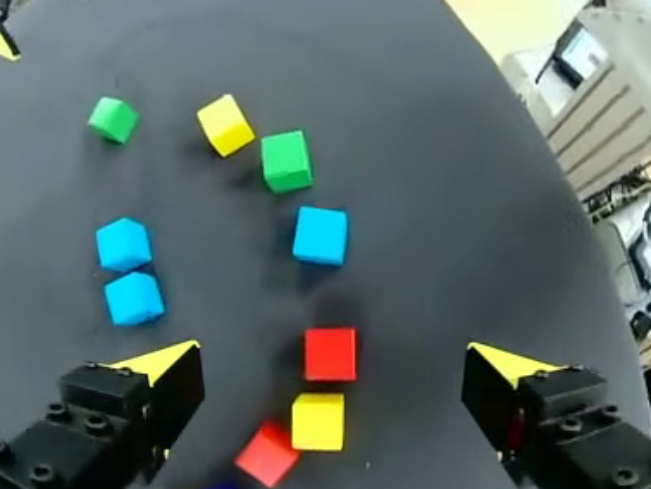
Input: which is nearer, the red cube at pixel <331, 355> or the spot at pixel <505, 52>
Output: red cube at pixel <331, 355>
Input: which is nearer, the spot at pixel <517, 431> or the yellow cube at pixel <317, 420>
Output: spot at pixel <517, 431>
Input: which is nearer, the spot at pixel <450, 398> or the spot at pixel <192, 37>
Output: spot at pixel <450, 398>
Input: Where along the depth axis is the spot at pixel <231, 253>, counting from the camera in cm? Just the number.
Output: 25.8
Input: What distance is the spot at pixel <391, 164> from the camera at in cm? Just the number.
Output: 26.2
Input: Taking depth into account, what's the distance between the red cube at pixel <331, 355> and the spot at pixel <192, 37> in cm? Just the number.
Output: 32.5
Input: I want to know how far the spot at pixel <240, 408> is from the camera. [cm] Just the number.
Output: 23.5
